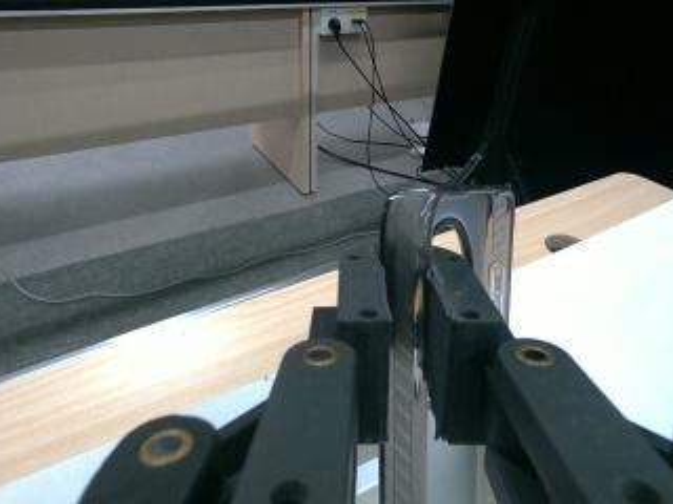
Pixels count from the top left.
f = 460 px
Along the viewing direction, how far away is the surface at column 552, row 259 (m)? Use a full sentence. The surface at column 552, row 259 has a depth from the camera of 0.42 m.
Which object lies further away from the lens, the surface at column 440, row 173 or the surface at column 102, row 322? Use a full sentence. Between the surface at column 440, row 173 and the surface at column 102, row 322, the greater distance from the camera belongs to the surface at column 440, row 173.
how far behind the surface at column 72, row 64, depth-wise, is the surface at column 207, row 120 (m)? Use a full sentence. The additional distance from the camera to the surface at column 207, row 120, beyond the surface at column 72, row 64, is 0.26 m.
